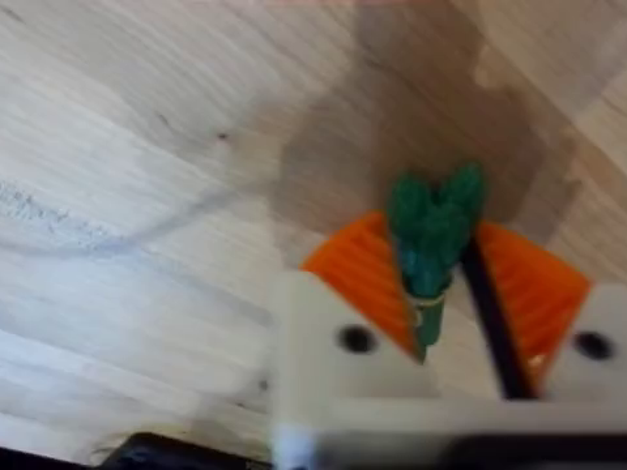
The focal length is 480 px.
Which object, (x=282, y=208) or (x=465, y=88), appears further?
(x=282, y=208)

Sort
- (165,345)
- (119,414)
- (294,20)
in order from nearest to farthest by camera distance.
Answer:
(294,20) → (165,345) → (119,414)

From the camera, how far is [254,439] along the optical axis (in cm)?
27.9

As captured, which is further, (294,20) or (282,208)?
(282,208)

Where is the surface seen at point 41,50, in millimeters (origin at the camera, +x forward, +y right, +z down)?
(145, -84, -57)

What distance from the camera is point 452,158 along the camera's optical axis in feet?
0.562

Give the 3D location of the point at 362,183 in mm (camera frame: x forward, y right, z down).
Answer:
(177, 18, -19)

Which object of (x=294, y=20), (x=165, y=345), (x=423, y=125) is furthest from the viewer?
(x=165, y=345)

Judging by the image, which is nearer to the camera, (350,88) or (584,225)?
(350,88)

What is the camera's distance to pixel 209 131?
0.535 feet

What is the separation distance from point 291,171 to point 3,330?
0.522ft

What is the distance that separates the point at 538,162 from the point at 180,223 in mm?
136

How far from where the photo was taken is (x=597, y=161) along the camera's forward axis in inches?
6.87

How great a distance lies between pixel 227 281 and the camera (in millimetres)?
205

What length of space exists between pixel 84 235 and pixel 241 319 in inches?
3.01

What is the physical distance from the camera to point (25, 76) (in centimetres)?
15.0

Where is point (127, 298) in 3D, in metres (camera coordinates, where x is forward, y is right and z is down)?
(0.209, -0.083, 0.028)

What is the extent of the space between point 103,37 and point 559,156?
0.518 feet

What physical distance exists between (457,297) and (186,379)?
142mm

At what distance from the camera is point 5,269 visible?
0.197 m

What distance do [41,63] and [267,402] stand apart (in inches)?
7.56

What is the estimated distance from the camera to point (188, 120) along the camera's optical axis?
0.161m

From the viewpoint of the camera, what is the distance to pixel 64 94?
0.154 metres
